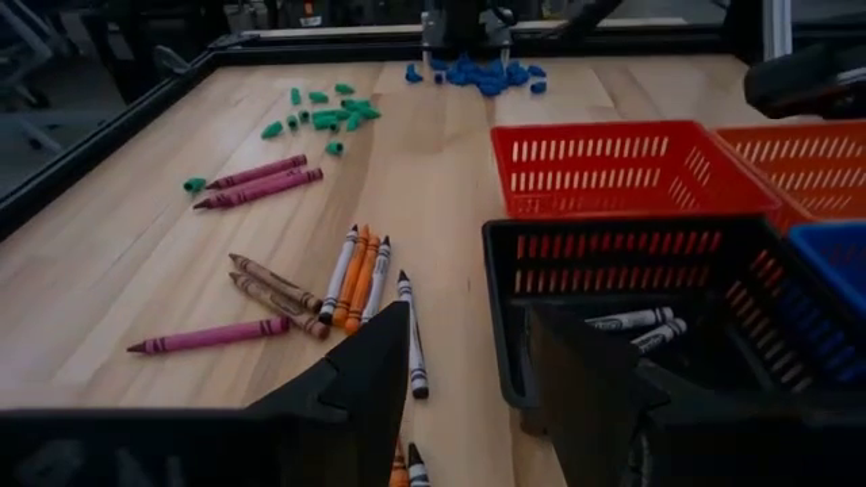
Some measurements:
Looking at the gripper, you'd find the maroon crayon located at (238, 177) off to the left in this shot.
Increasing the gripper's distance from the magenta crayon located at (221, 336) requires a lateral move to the right.
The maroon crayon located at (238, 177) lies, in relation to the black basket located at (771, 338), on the left side of it in the image.
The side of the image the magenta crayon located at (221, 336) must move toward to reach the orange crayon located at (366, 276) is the right.
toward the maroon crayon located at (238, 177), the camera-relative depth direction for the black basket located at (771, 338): farther
